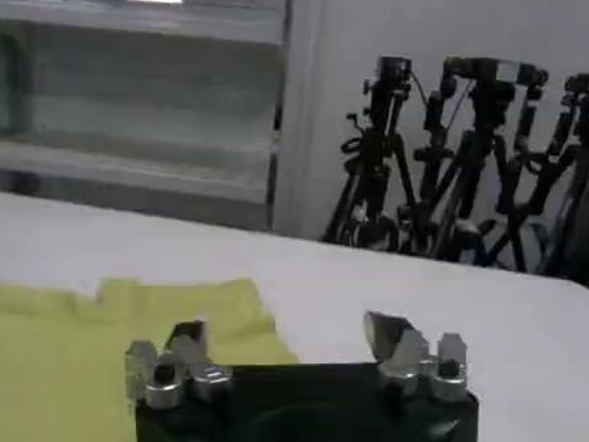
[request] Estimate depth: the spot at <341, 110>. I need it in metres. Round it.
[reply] 1.5 m
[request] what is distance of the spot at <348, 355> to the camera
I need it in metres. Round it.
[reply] 0.3 m
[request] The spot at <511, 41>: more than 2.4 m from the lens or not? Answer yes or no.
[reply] no
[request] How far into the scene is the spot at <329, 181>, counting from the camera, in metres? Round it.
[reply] 1.5 m
